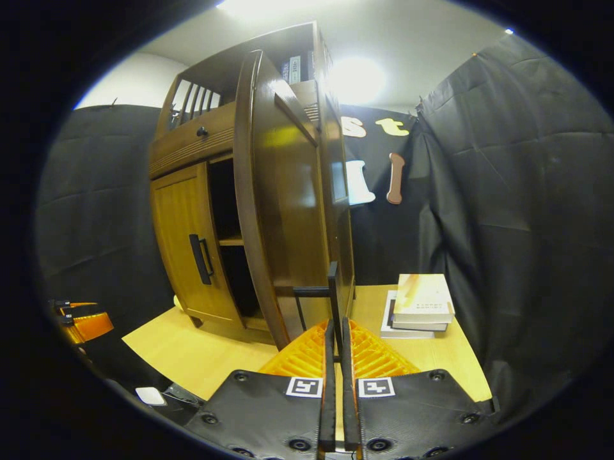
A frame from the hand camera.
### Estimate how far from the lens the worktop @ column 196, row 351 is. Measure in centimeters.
~48.6 cm

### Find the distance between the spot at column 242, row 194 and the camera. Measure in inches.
~3.9 in

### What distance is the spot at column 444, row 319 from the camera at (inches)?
~15.9 in

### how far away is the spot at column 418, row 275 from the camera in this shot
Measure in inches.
~25.9 in

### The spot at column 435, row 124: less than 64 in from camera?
Yes

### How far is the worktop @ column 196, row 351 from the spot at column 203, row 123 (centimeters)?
~75.5 cm

